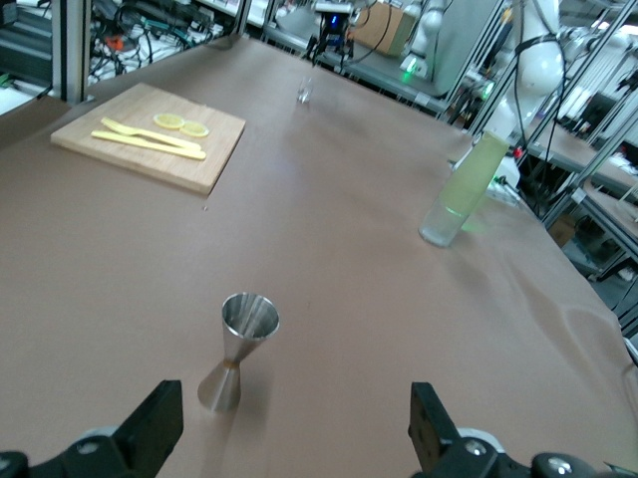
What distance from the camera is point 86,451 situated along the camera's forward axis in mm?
100

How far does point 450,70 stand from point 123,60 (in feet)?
7.361

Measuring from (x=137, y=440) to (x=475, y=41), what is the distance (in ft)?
9.068

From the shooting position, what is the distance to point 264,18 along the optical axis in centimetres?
222.9

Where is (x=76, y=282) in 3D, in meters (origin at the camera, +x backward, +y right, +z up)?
(-0.406, -0.261, -0.042)

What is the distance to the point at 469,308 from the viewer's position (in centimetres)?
64.7

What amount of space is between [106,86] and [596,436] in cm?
104.4

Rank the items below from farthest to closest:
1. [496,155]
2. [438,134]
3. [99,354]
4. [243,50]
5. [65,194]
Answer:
[438,134]
[243,50]
[496,155]
[65,194]
[99,354]

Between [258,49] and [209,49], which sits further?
[258,49]

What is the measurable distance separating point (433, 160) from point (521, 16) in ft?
1.462

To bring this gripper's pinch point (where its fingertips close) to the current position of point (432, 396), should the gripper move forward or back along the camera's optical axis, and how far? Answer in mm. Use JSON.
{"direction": "back", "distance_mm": 28}

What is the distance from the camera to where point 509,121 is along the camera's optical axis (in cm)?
111.3

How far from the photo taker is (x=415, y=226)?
81.8 centimetres

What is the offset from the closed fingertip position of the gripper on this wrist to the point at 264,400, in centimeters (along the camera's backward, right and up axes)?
(-21.7, -4.7, -9.4)

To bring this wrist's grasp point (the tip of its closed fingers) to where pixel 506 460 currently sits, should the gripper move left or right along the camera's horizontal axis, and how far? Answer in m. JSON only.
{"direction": "right", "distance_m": 0.060}

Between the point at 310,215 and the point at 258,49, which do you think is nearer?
the point at 310,215

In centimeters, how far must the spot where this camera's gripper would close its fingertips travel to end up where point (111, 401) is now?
24.7

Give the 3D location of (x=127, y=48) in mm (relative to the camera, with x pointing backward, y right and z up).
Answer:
(-994, -508, 508)

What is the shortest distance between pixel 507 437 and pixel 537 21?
1.023m

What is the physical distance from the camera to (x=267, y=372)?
40.8 centimetres

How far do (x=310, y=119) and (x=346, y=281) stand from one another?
0.690 m

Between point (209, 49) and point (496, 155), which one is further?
point (209, 49)

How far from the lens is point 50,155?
554 mm

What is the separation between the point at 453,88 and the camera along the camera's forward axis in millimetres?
2404

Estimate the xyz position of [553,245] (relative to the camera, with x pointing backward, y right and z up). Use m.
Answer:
(-1.052, 0.635, -0.006)

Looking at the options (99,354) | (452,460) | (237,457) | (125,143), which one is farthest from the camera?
(125,143)

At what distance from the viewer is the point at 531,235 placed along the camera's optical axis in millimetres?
1043
